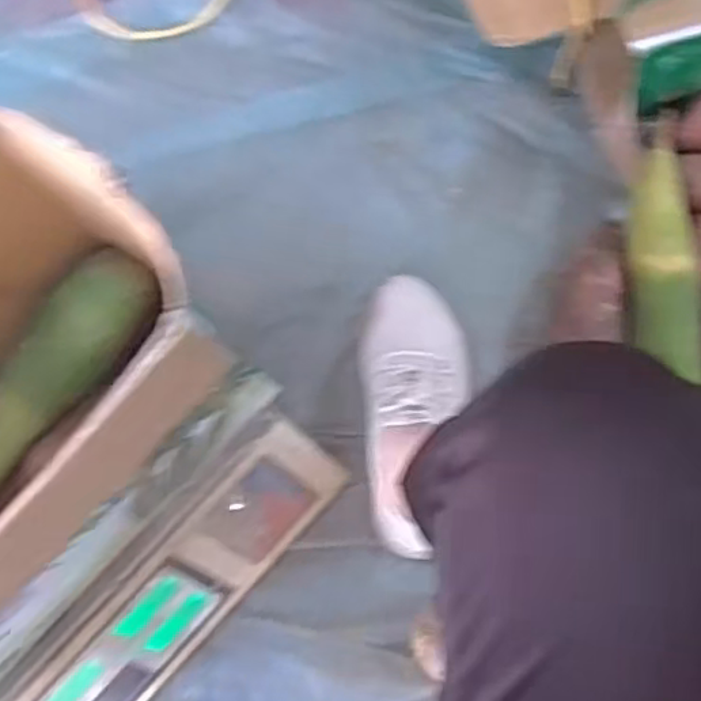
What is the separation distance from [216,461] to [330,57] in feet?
1.321

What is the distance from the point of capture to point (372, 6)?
774 mm

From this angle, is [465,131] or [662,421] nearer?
[662,421]

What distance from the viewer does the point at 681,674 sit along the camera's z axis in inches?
10.32

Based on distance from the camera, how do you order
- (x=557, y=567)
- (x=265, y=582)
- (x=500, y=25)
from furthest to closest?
(x=265, y=582), (x=500, y=25), (x=557, y=567)

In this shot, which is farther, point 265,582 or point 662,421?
point 265,582

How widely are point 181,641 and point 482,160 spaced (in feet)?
1.670

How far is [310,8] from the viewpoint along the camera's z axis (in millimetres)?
772

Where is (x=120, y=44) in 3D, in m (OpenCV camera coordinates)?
(-0.198, -0.272, 0.769)

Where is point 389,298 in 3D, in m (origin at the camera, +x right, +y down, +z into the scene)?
(0.038, -0.043, 0.682)

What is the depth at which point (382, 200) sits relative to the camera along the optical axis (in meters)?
0.732

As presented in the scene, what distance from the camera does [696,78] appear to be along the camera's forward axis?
2.128 ft

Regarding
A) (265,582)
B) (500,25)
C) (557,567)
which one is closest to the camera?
(557,567)

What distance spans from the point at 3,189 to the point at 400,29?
46.7 centimetres

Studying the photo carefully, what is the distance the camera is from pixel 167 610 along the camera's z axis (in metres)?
0.655

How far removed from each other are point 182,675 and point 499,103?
1.957ft

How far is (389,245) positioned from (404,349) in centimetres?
12.0

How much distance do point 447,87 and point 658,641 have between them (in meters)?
0.623

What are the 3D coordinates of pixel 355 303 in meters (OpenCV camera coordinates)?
(0.010, -0.041, 0.728)

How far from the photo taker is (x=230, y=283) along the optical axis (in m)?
0.705

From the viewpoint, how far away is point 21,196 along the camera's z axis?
0.441 m

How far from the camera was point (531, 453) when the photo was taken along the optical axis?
0.914 feet
